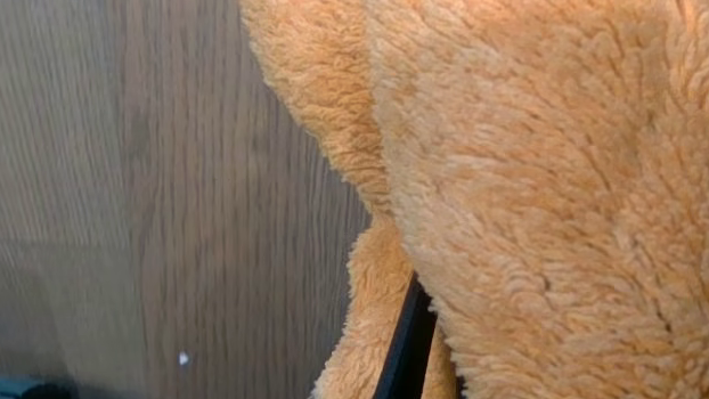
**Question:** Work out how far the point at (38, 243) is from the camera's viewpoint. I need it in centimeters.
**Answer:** 55.7 cm

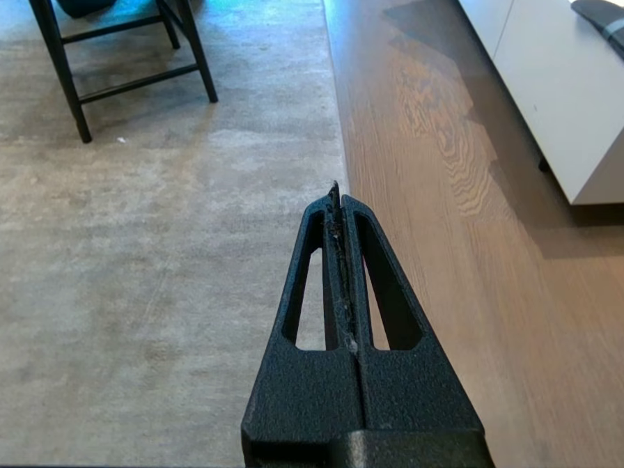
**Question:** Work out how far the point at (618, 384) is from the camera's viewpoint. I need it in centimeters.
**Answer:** 88.3 cm

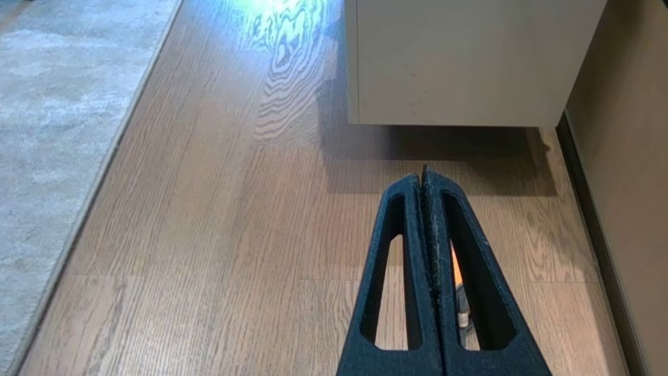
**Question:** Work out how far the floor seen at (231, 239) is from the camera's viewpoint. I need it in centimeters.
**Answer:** 90.4 cm

